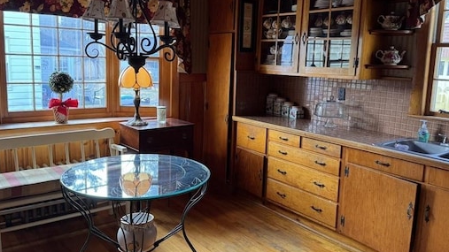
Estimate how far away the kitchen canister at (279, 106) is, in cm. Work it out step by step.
Edges: (280, 97), (275, 115)
Real size: about 20.0 cm
Size in pixels = sqrt((280 - 275)^2 + (115 - 97)^2) = 19 px
Focal length: about 390 px
Depth = focal length * real size / size in pixels = 390 * 20.0 / 19 = 410.5 cm
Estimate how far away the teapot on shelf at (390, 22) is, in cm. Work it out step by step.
Edges: (377, 20), (403, 20)
Real size: about 20.6 cm
Size in pixels = 403 - 377 = 26 px
Depth = focal length * real size / size in pixels = 390 * 20.6 / 26 = 309.0 cm
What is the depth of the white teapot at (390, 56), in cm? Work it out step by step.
Edges: (374, 54), (405, 54)
Real size: about 23.9 cm
Size in pixels = 405 - 374 = 31 px
Depth = focal length * real size / size in pixels = 390 * 23.9 / 31 = 300.7 cm
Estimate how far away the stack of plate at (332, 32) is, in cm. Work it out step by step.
Edges: (322, 33), (339, 33)
Real size: about 14.4 cm
Size in pixels = 339 - 322 = 17 px
Depth = focal length * real size / size in pixels = 390 * 14.4 / 17 = 330.4 cm
